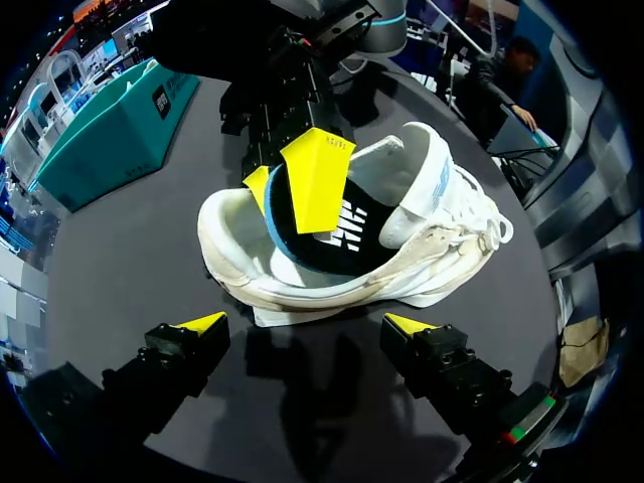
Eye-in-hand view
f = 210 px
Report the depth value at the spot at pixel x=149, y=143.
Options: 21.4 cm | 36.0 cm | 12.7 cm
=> 21.4 cm
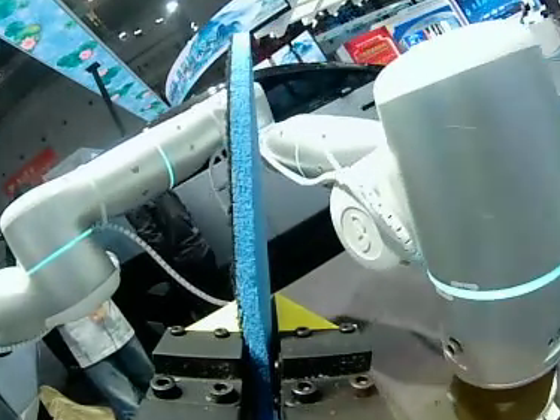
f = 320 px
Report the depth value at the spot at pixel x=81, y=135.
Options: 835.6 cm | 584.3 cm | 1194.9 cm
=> 584.3 cm
